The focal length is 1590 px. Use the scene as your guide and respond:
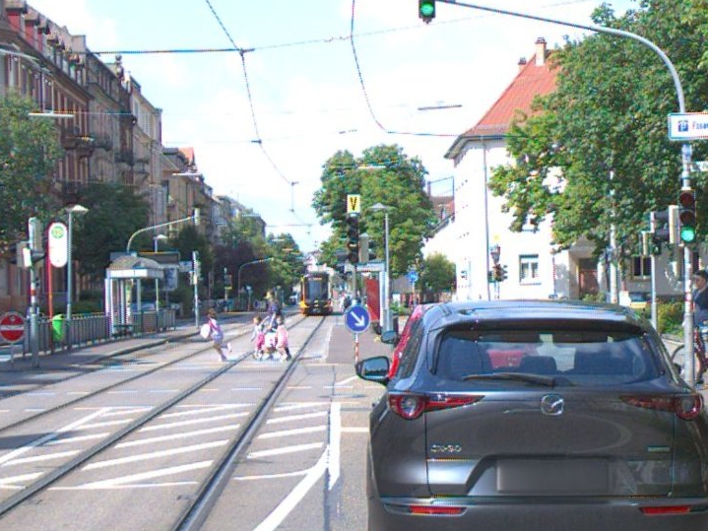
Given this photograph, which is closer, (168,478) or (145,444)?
(168,478)

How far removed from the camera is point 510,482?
739 cm

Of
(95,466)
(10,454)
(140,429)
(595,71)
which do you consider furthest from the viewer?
(595,71)

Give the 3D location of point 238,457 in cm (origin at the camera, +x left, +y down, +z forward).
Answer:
(112, 179, 1571)

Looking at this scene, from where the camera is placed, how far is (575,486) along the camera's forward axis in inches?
292

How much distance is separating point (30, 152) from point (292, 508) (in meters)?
62.2

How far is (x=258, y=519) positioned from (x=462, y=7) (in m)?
15.1

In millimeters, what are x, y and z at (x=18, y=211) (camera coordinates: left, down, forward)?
(15299, -2362, 74528)

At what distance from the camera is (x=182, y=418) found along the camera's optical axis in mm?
20938

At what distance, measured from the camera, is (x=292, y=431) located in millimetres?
18337

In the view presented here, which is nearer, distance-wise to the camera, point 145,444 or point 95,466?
point 95,466

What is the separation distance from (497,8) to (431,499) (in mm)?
18571

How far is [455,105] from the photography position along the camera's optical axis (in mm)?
59856

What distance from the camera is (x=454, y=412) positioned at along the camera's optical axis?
24.3ft

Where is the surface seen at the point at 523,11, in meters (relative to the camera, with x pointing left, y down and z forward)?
(-3.07, -4.38, 28.66)

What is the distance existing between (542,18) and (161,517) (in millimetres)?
15478

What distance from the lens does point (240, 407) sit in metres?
22.9

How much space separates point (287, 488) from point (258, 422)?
23.2 ft

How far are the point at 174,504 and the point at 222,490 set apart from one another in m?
0.89

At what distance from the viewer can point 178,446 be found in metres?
16.8

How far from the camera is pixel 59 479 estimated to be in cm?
1426

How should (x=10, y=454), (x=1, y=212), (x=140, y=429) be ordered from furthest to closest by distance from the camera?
(x=1, y=212) → (x=140, y=429) → (x=10, y=454)

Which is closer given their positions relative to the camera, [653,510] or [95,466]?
[653,510]
